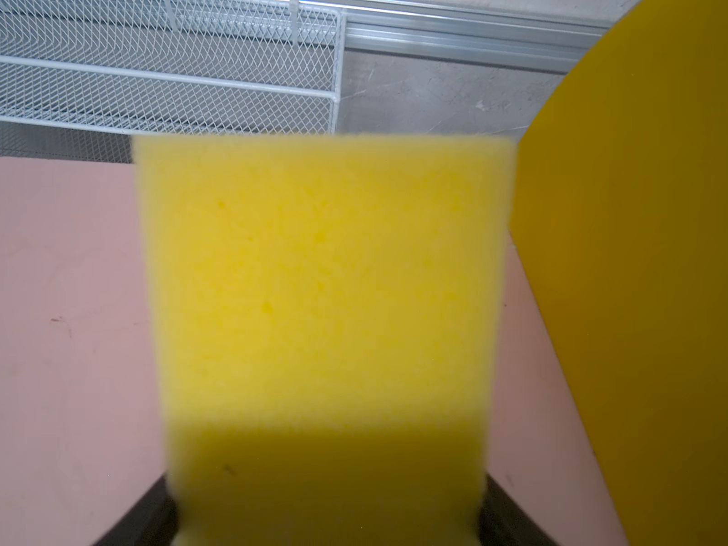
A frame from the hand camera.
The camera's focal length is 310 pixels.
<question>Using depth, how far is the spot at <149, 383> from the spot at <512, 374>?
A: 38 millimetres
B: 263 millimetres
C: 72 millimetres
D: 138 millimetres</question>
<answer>D: 138 millimetres</answer>
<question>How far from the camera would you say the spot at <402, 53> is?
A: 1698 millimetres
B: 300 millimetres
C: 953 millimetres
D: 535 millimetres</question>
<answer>B: 300 millimetres</answer>
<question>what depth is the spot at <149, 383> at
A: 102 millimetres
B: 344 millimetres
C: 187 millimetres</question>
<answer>A: 102 millimetres</answer>
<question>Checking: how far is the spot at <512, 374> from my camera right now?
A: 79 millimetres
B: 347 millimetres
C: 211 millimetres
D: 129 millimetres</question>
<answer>D: 129 millimetres</answer>
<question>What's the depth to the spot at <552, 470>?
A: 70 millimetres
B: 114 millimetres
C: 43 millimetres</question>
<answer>B: 114 millimetres</answer>
